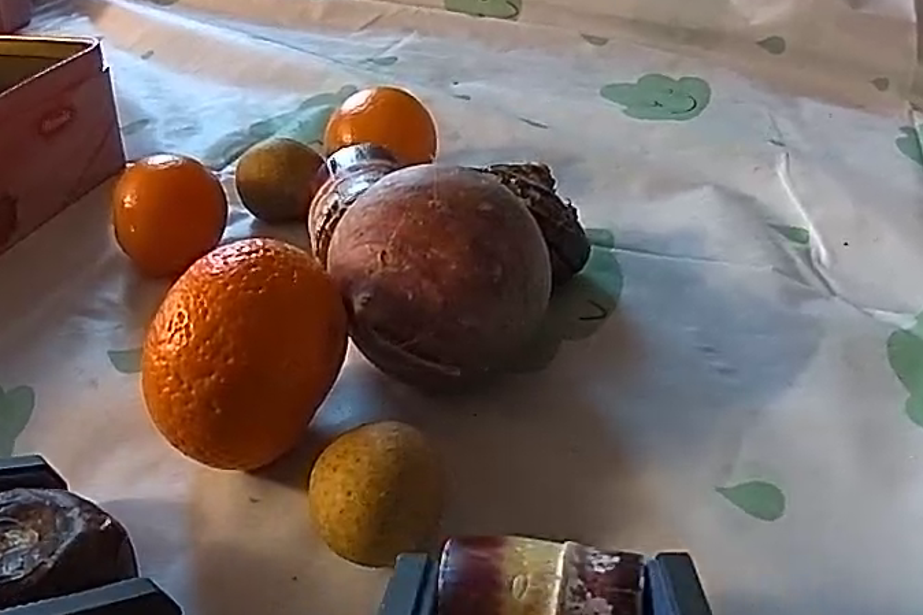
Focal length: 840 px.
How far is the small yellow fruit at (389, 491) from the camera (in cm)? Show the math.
True span ≈ 2.4 cm
Opposite edges: (311, 511), (442, 479)
Span in pixels = √((442 − 311)² + (511 − 479)²) = 135 px
Depth = focal length × true span ÷ span in pixels = 840 × 2.4 ÷ 135 = 14.9 cm
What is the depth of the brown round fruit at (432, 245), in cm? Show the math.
True span ≈ 4.7 cm
Opposite edges: (405, 168), (480, 380)
Span in pixels = √((480 − 405)² + (380 − 168)²) = 225 px
Depth = focal length × true span ÷ span in pixels = 840 × 4.7 ÷ 225 = 17.5 cm
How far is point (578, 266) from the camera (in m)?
0.220
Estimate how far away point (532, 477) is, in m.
0.169
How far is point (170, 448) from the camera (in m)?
0.170
